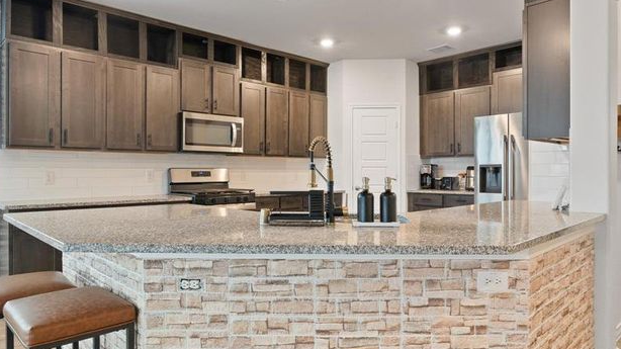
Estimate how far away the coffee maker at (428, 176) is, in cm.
630.1
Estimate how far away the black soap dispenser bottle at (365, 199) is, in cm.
206.4
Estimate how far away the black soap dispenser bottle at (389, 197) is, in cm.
208.4
